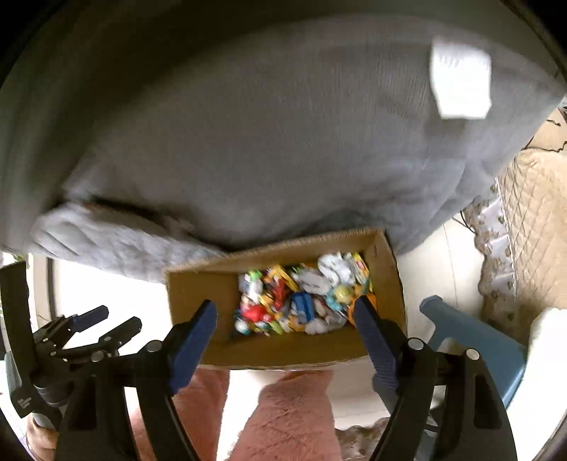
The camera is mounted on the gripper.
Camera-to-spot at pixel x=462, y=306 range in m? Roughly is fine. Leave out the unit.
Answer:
0.56
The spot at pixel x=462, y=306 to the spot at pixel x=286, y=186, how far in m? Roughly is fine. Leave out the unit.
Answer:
0.78
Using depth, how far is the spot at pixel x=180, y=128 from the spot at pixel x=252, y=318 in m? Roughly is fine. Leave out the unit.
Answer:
0.54
